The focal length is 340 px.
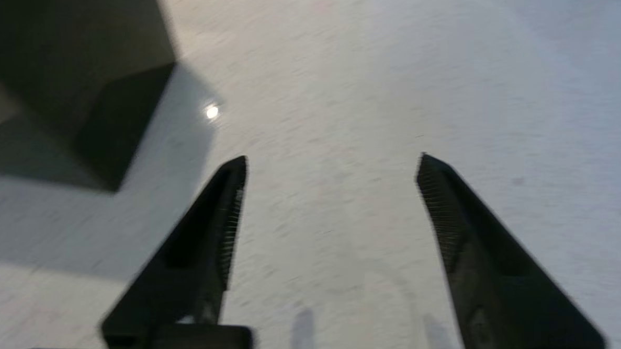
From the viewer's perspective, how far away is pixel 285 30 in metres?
0.299

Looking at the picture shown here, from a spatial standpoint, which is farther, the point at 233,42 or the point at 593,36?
the point at 593,36

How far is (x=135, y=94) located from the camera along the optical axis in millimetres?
216

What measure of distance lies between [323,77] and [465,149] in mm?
124

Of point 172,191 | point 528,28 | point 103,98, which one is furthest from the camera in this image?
point 528,28

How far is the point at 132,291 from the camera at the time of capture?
6.9 cm

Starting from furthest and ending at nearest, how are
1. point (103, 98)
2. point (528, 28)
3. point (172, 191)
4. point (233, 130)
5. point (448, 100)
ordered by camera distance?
point (528, 28)
point (448, 100)
point (233, 130)
point (172, 191)
point (103, 98)

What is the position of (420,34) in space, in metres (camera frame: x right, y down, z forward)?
(0.100, -0.128, 0.309)

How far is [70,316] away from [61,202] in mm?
72

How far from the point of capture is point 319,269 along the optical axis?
0.200 m

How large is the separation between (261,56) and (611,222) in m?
0.287

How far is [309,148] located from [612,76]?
0.289 meters

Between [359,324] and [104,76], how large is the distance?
0.646ft

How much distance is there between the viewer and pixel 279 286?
19.4cm

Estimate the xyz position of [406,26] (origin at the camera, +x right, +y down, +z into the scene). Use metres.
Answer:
(0.088, -0.137, 0.312)

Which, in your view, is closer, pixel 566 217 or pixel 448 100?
pixel 566 217

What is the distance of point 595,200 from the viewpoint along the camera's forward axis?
0.240 m

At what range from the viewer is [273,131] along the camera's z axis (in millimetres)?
245

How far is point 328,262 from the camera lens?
20.3 centimetres

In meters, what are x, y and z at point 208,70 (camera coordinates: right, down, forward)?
(-0.082, -0.083, 0.270)

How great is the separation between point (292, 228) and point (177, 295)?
0.143 m

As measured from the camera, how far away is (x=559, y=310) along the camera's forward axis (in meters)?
0.067

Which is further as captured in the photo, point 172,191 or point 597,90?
point 597,90
